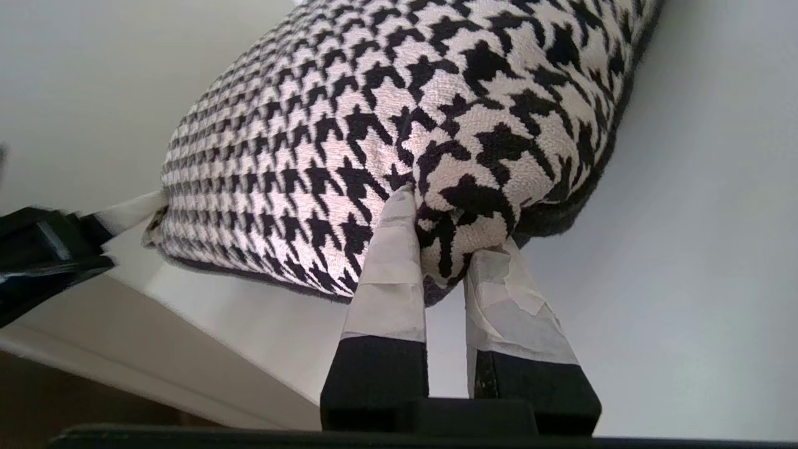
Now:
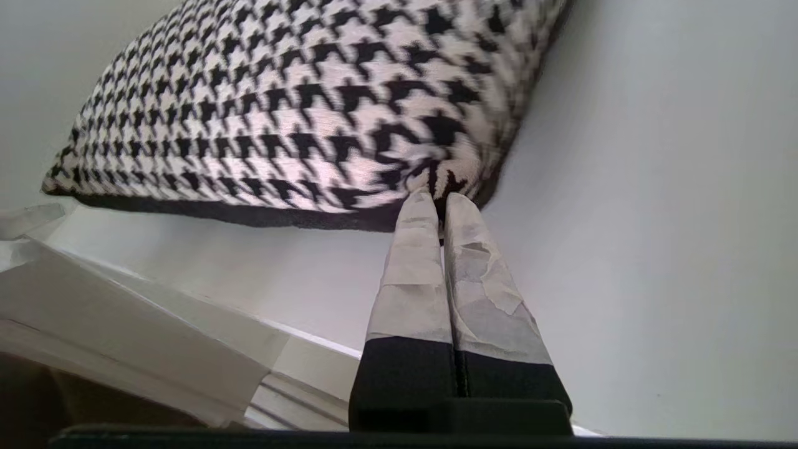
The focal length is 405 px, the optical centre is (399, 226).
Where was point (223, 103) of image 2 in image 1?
[260, 178]
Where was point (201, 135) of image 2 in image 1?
[242, 211]
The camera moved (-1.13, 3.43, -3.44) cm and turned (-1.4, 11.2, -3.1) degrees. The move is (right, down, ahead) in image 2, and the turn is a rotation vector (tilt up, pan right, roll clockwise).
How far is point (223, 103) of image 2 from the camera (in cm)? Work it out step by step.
In image 1: (260, 178)
Lens distortion: small
Corrected for the turn = (260, 178) rotated by (1.4, -11.2, 3.1) degrees = (167, 152)
Shift in x = 167 - 223 = -56 px
Pixels from centre = 167 - 399 = -232 px
Depth = (focal length × move right - pixels from centre × move ahead) / shift = (405 × (-1.13) - (-232) × (-3.44)) / (-56) = (-457.65 - 798.08) / (-56) = -1255.73 / (-56) = 22.4 cm
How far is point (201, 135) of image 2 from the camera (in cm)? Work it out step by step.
In image 1: (242, 211)
Lens distortion: small
Corrected for the turn = (242, 211) rotated by (1.4, -11.2, 3.1) degrees = (143, 187)
Shift in x = 143 - 201 = -58 px
Pixels from centre = 143 - 399 = -256 px
Depth = (focal length × move right - pixels from centre × move ahead) / shift = (405 × (-1.13) - (-256) × (-3.44)) / (-58) = (-457.65 - 880.64) / (-58) = -1338.29 / (-58) = 23.1 cm
